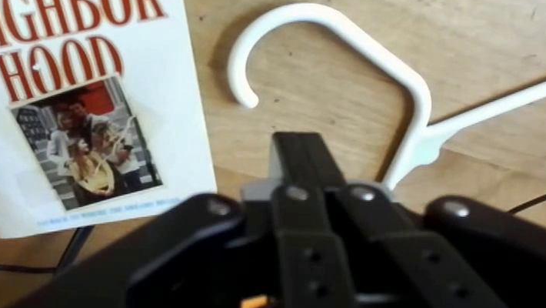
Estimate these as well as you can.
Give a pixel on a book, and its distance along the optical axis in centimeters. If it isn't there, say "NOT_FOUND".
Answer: (x=41, y=23), 20 cm
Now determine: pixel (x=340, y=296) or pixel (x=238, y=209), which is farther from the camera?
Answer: pixel (x=238, y=209)
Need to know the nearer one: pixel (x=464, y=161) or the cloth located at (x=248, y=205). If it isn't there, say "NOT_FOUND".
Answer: NOT_FOUND
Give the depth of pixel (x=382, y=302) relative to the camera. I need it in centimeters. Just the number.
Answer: 10
